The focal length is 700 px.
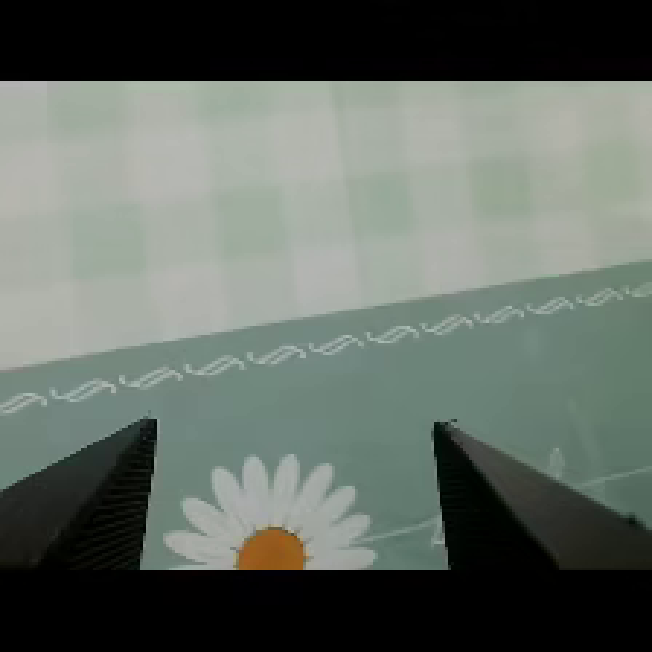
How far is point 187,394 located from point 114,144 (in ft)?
0.451

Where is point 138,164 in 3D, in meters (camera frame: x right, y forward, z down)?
(-0.088, 0.370, -0.092)

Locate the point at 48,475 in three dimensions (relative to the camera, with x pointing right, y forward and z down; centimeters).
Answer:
(-3.5, 9.5, 1.9)

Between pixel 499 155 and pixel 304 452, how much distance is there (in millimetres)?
211

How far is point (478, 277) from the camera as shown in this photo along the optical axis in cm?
41.3

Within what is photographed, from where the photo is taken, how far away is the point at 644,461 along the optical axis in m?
0.435

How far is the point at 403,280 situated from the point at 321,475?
0.120 meters

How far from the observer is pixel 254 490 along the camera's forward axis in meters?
0.377

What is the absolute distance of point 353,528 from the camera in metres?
0.389

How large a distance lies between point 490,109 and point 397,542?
261 millimetres

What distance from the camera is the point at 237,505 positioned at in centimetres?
37.4

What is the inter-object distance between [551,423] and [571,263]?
0.324 ft

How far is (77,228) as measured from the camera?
1.187ft

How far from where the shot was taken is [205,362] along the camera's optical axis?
374 millimetres

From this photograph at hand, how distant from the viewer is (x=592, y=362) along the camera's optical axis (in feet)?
1.408

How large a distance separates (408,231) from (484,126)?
0.081m

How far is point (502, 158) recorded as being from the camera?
0.419 meters

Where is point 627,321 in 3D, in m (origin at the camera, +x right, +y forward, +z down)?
(0.202, 0.436, -0.010)
